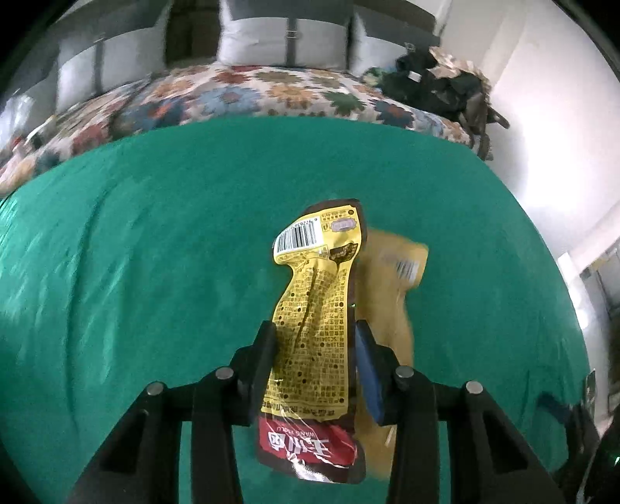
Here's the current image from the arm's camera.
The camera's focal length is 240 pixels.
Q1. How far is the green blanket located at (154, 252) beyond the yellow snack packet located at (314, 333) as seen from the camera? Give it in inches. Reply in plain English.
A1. How much farther the green blanket located at (154, 252) is than the yellow snack packet located at (314, 333) from the camera: 1.1 inches.

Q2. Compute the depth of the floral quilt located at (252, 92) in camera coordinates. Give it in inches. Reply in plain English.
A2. The depth at the floral quilt located at (252, 92) is 19.1 inches.

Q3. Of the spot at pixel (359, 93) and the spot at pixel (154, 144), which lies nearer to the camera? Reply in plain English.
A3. Checking the spot at pixel (359, 93) against the spot at pixel (154, 144), the one with less depth is the spot at pixel (154, 144).

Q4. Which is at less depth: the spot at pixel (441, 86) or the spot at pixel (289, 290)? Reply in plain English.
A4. Between the spot at pixel (441, 86) and the spot at pixel (289, 290), the one closer to the camera is the spot at pixel (289, 290).

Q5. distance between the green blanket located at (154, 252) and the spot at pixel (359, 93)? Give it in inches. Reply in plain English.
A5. The vector from the green blanket located at (154, 252) to the spot at pixel (359, 93) has a length of 31.9 inches.

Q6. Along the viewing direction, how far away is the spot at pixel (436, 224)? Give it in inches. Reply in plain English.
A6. The z-distance from the camera to the spot at pixel (436, 224) is 8.9 inches.

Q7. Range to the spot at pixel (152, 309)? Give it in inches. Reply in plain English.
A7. The spot at pixel (152, 309) has a depth from the camera of 5.0 inches.

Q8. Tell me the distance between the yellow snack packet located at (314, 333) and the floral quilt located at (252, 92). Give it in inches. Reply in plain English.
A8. The direct distance between the yellow snack packet located at (314, 333) and the floral quilt located at (252, 92) works out to 24.6 inches.

